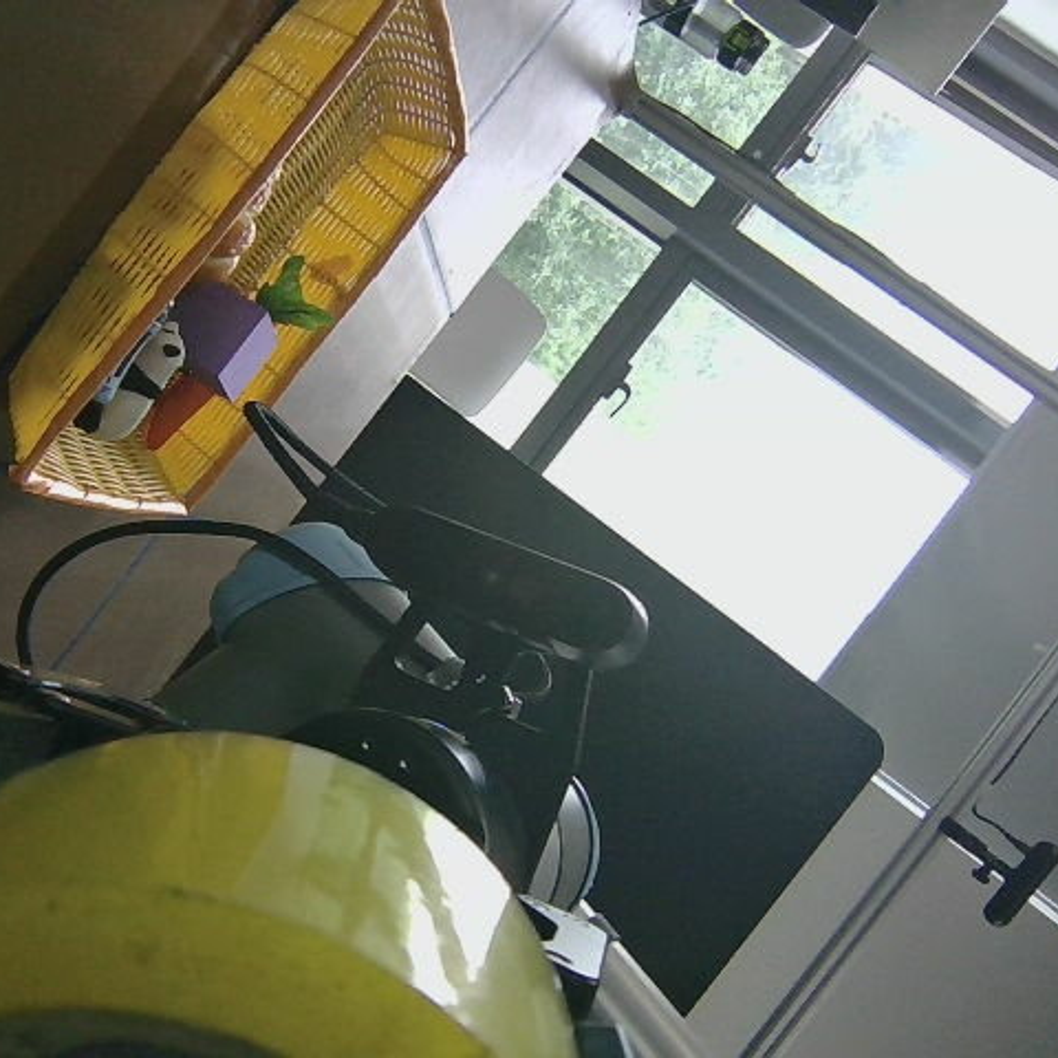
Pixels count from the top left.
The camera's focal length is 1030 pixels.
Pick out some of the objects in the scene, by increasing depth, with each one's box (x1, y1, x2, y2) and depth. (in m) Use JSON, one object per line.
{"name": "panda toy", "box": [73, 320, 185, 441], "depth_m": 0.662}
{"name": "purple block", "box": [170, 284, 278, 401], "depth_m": 0.719}
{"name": "yellow wicker basket", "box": [9, 0, 465, 514], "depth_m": 0.772}
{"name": "green leafy toy", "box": [256, 256, 335, 331], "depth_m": 0.806}

